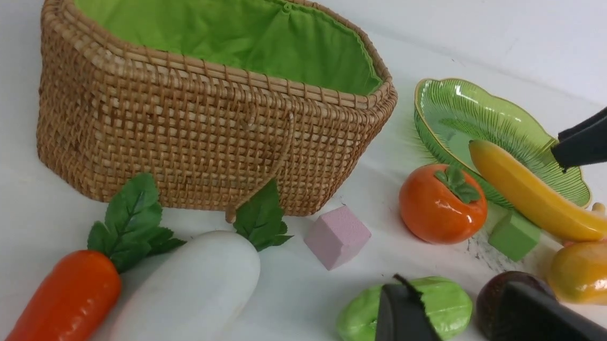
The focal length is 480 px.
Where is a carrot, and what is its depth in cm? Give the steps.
Location: (72, 301)
Edges: (52, 269), (104, 319)
Size in pixels = √((104 − 52)² + (319 − 269)²) = 72 px
Real size ≈ 4.1 cm
Depth = focal length × real size ÷ size in pixels = 480 × 4.1 ÷ 72 = 27.3 cm
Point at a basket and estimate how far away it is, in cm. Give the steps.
Location: (221, 127)
Edges: (39, 109), (393, 110)
Size in pixels = √((393 − 39)² + (110 − 109)²) = 354 px
Real size ≈ 26.2 cm
Depth = focal length × real size ÷ size in pixels = 480 × 26.2 ÷ 354 = 35.5 cm
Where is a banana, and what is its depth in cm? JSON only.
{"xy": [570, 221], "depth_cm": 47.5}
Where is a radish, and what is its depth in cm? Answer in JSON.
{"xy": [181, 309], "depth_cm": 27.2}
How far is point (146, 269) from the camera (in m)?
0.328
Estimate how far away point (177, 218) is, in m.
0.377
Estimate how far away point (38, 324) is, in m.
0.251
